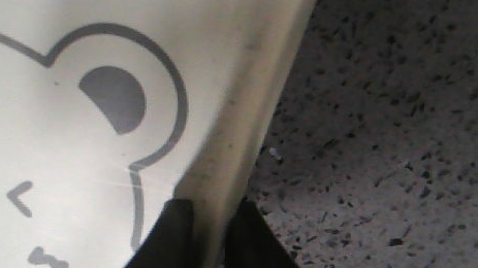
left or right of the jaws: the bear
For the bear, it's left.
camera to the bear distance pls
Round it.
Depth: 0.13 meters.
